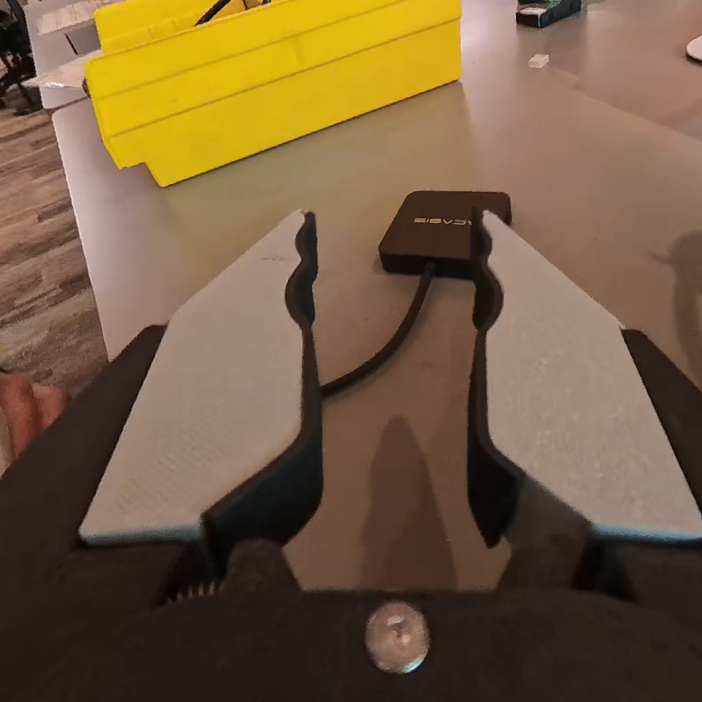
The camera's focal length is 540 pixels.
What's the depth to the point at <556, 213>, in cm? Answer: 27.7 cm
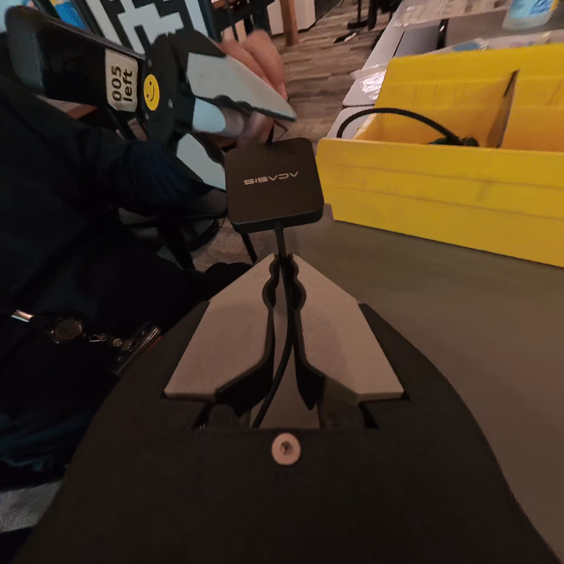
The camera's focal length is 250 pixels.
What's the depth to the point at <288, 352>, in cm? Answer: 16.8 cm
